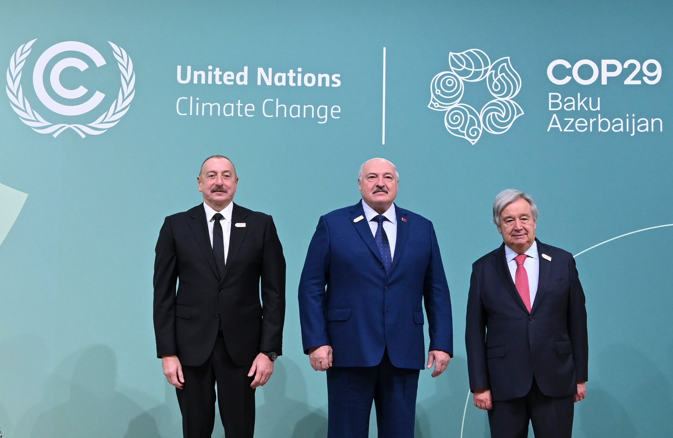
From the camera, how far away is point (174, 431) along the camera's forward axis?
12.3ft

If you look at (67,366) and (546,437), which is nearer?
(546,437)

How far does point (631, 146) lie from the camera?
13.0 ft

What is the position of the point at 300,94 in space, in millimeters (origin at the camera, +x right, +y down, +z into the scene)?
(-233, -803, 3965)

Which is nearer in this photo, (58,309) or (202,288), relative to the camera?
(202,288)

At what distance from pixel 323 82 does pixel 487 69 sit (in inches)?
42.0

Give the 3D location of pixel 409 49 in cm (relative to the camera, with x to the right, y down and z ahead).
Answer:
(47, -110, 398)

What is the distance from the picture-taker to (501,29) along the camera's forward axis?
13.2ft

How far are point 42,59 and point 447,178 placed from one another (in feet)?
8.94

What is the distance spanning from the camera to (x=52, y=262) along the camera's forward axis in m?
3.83

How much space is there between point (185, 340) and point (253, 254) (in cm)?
48

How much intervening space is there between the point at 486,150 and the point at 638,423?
1.93m

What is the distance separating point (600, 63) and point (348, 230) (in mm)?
2322

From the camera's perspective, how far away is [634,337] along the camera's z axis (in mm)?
3820

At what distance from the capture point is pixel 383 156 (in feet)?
12.9

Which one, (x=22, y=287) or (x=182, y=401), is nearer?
(x=182, y=401)

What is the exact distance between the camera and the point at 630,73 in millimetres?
3994

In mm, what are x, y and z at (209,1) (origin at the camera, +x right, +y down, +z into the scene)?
(-826, -1418, 4008)

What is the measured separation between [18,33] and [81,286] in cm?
170

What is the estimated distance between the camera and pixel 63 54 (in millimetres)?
3973

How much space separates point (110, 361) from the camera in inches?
149
